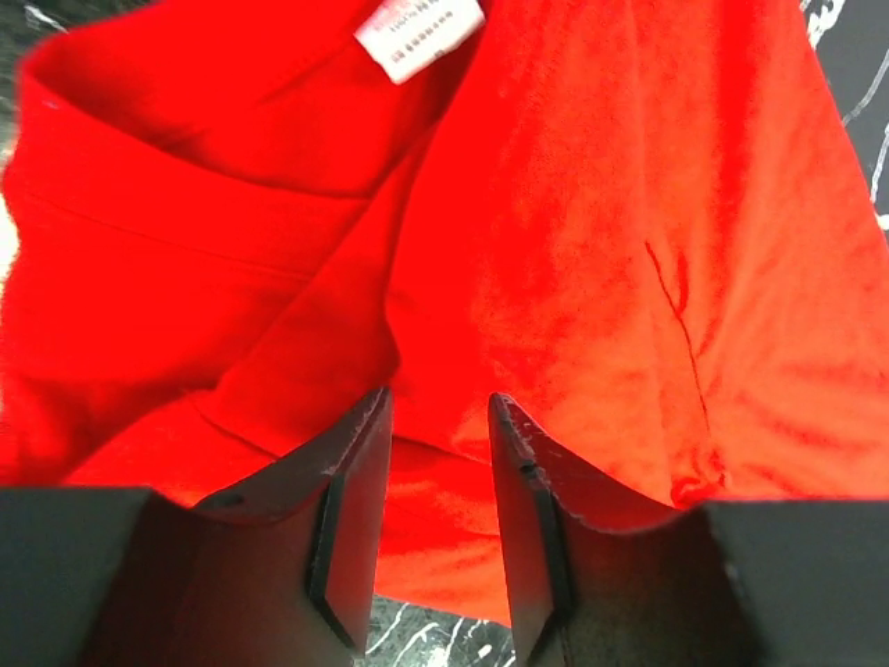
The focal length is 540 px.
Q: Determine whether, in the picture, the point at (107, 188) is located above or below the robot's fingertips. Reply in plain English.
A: In the picture, the point at (107, 188) is above the robot's fingertips.
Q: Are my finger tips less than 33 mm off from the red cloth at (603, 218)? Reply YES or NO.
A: NO
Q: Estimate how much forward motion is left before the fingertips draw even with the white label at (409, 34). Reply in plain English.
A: Measured along the approach axis, the fingertips are short of the white label at (409, 34) by 59 mm.
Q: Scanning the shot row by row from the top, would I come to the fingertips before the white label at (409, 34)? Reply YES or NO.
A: NO.
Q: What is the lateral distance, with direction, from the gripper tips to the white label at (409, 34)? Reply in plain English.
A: Lining my fingers up with the white label at (409, 34) takes a sideways move of 8 mm to the left.
